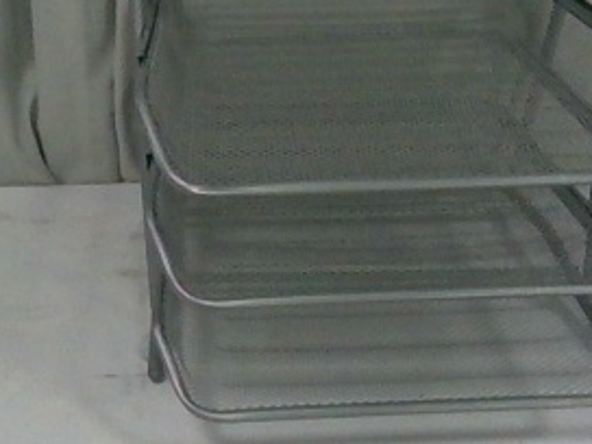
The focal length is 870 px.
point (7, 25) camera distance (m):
0.655
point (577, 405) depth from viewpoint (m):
0.490
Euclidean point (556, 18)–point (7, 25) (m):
0.399
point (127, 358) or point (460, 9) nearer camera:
point (127, 358)
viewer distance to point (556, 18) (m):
0.613
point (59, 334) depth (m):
0.564
